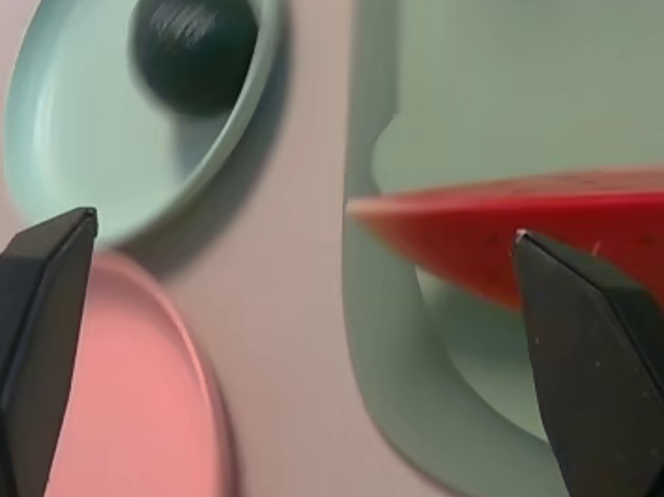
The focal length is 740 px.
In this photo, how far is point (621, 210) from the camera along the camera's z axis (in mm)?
166

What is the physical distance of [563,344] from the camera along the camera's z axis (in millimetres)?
111

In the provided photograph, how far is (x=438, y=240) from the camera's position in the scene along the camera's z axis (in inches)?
7.79

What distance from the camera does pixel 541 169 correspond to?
241mm

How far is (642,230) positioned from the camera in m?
0.167

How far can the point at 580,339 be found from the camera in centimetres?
10.6

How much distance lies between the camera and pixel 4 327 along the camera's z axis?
85mm

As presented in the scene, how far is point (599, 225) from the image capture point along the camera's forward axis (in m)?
0.171

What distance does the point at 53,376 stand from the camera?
98mm

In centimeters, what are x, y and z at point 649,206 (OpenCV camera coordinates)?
(6.6, -0.9, 16.3)
